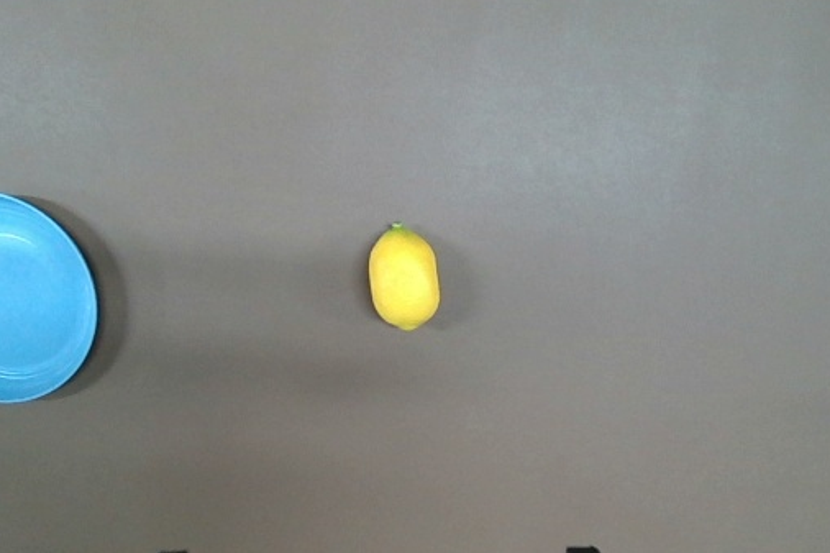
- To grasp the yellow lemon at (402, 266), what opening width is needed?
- 5.5 centimetres
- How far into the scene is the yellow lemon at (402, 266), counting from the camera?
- 52.3 centimetres
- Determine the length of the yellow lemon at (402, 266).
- 9.3 centimetres
